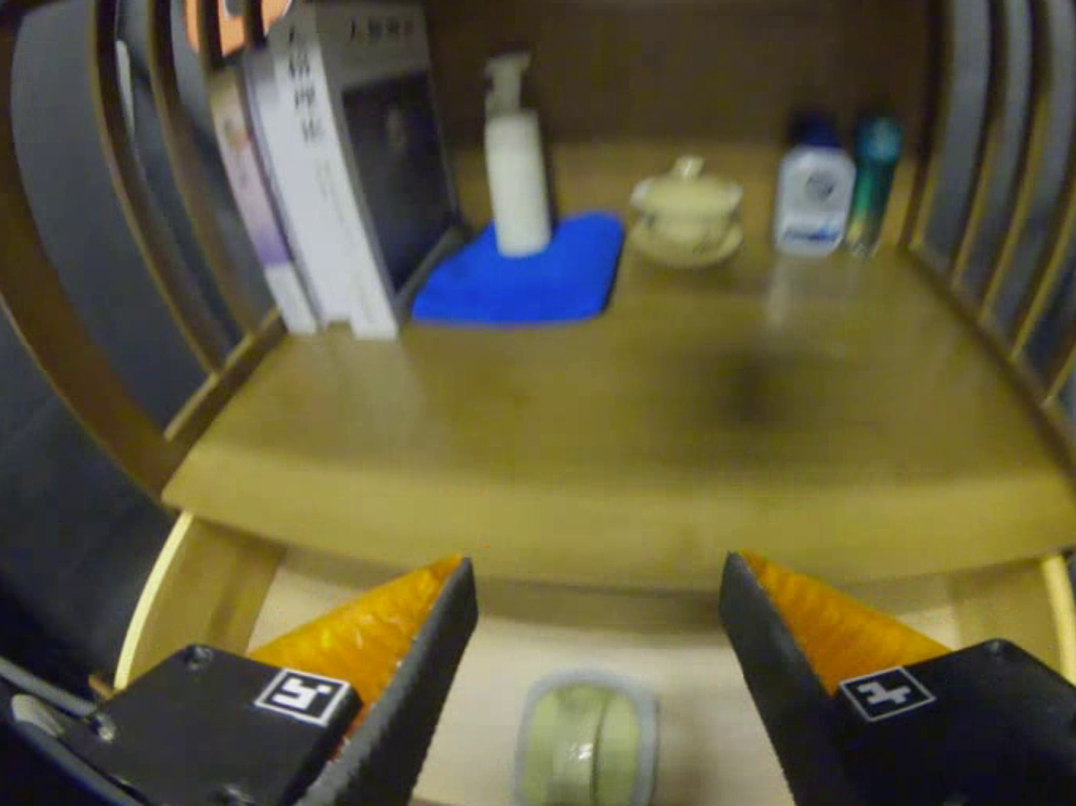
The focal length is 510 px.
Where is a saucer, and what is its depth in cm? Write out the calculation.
Pixel: (690, 254)
Edges: (629, 242), (738, 248)
Apparent span = √((738 − 629)² + (248 − 242)²) = 109 px
Real span ≈ 8.8 cm
Depth = focal length × real span ÷ apparent span = 510 × 8.8 ÷ 109 = 41.2 cm
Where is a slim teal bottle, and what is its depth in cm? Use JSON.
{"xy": [873, 184], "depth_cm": 36.8}
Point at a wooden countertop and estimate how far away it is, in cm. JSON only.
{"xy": [623, 437], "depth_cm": 25.0}
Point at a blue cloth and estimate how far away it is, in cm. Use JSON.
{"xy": [525, 276], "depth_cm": 36.5}
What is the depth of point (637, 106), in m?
0.370
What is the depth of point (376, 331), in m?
0.345
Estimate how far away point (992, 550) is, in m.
0.166
